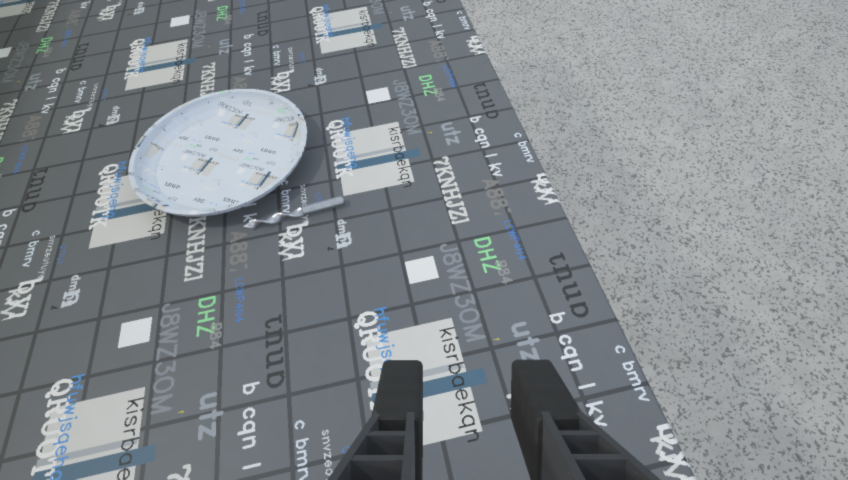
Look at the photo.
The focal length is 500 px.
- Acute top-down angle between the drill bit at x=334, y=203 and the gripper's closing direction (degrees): 16
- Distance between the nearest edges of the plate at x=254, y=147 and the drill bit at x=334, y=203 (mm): 12
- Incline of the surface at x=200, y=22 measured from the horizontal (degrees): 0
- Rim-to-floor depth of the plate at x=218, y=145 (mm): 13
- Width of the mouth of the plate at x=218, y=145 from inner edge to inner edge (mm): 142
